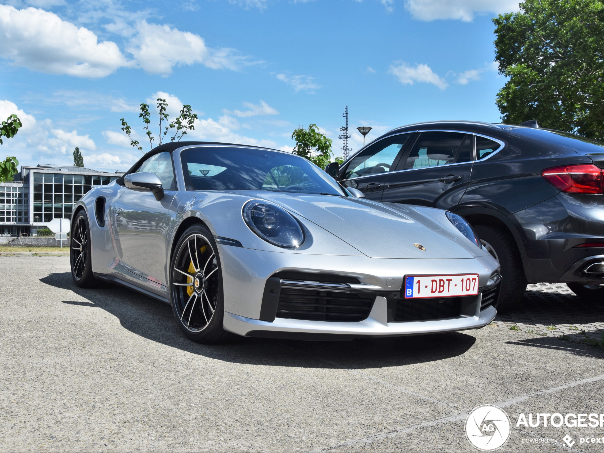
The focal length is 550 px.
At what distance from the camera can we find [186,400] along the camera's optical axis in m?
2.24

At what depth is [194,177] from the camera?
3.87 meters

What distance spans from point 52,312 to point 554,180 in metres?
3.74

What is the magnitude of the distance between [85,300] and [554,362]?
3.60 meters

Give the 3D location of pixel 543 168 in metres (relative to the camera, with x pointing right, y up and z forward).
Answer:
(1.75, 0.42, 4.01)

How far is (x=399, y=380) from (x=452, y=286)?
0.62m

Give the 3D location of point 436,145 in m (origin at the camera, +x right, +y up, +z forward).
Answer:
(1.22, 0.74, 5.01)

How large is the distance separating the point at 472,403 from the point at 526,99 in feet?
85.5

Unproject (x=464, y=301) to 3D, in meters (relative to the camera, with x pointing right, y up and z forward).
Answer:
(0.91, -0.42, 3.10)

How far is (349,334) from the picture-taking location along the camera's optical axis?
2731 millimetres

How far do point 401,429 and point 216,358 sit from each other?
1219mm

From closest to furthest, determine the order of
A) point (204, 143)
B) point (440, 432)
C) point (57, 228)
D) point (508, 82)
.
point (440, 432), point (204, 143), point (57, 228), point (508, 82)

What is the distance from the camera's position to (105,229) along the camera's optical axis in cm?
477

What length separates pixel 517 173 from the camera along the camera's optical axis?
13.7ft

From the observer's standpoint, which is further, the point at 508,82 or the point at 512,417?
the point at 508,82

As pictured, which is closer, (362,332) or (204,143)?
(362,332)

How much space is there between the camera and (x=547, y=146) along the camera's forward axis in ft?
13.6

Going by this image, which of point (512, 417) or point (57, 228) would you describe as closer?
point (512, 417)

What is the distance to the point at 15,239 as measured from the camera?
123 ft

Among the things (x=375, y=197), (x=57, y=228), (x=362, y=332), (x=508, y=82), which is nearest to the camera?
(x=362, y=332)

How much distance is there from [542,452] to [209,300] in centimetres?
190

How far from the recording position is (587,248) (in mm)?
3789

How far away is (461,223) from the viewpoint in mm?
3756
